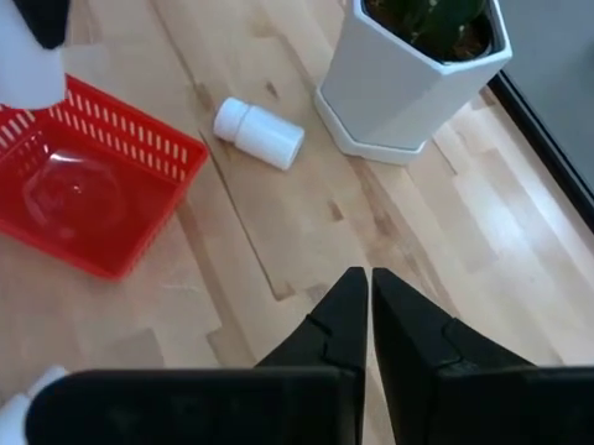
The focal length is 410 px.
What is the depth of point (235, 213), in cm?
33.5
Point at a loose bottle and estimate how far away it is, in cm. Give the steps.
Position in the image: (261, 132)
Opposite edges: (217, 111), (297, 152)
Apparent size = √((297 − 217)² + (152 − 111)²) = 90 px
Actual size ≈ 7.4 cm
Depth = focal length × actual size / apparent size = 410 × 7.4 / 90 = 33.7 cm
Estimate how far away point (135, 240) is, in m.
0.299
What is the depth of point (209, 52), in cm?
39.8
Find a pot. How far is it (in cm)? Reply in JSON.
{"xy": [410, 79], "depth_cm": 29.2}
